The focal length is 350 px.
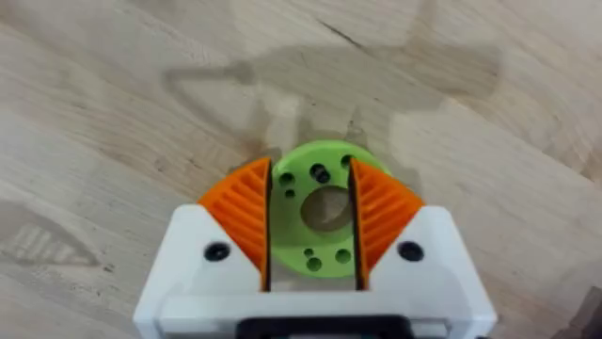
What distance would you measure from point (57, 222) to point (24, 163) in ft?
0.142

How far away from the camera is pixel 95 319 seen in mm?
247

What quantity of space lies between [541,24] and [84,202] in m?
0.316

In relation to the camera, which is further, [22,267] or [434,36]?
[22,267]

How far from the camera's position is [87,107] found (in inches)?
8.62

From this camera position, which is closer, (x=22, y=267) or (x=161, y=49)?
(x=161, y=49)

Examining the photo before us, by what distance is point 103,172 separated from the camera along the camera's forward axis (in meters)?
0.227

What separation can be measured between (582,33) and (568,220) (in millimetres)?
125

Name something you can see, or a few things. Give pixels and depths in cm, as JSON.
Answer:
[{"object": "green disc", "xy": [315, 221], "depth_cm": 23.5}]

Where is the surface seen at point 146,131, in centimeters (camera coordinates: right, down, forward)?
(-10.2, -2.1, 22.3)

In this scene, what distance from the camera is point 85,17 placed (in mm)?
210

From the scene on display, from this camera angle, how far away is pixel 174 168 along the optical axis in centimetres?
22.7

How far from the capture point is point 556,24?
219 mm

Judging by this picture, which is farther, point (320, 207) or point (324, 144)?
point (320, 207)

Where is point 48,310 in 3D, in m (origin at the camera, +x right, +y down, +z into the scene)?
(-0.181, 0.103, 0.245)

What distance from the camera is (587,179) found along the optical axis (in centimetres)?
23.8

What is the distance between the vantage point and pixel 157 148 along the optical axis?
225 millimetres

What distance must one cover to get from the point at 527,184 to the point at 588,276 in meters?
0.087
